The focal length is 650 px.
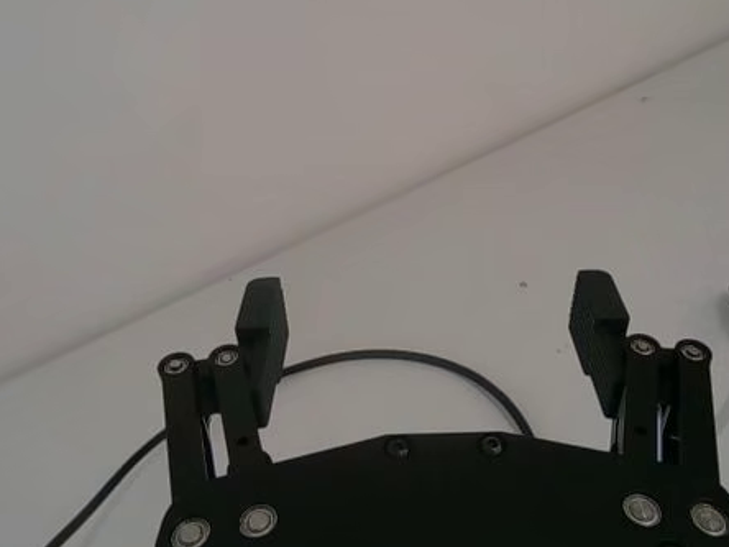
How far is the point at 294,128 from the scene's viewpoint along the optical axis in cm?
47.9

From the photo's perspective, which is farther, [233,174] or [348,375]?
[233,174]

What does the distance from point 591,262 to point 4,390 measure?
0.400m

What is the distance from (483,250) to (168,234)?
0.723ft

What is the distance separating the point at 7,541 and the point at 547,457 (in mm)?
352

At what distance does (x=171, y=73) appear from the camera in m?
0.423

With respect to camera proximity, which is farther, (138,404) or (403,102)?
(403,102)

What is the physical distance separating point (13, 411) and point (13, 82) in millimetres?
207

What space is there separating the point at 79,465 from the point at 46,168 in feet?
0.590

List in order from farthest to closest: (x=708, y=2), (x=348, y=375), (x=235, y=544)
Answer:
1. (x=708, y=2)
2. (x=348, y=375)
3. (x=235, y=544)

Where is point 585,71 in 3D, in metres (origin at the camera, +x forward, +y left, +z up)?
(0.613, -0.216, 0.198)

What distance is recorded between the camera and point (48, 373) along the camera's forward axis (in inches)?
17.81

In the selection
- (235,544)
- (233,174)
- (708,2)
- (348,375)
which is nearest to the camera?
(235,544)

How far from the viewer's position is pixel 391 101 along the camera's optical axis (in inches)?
20.15

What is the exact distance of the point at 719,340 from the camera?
33.8cm

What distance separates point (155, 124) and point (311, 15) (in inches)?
5.24

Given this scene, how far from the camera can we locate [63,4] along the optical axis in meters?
0.381

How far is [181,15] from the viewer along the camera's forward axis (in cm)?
41.5

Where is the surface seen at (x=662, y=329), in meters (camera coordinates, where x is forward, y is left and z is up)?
(0.351, -0.167, -0.031)

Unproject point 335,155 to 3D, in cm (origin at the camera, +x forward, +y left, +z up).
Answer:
(50.4, 2.2, 9.2)

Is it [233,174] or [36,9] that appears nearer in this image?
[36,9]

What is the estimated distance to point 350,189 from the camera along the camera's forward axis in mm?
522

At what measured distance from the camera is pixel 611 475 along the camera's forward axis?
0.105 meters
